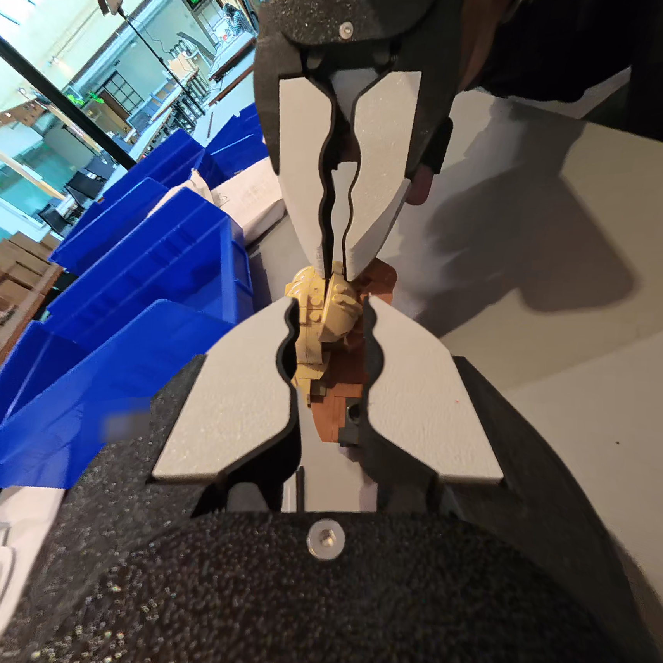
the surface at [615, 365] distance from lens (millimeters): 142
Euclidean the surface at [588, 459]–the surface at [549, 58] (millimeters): 287
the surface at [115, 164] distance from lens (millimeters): 4430
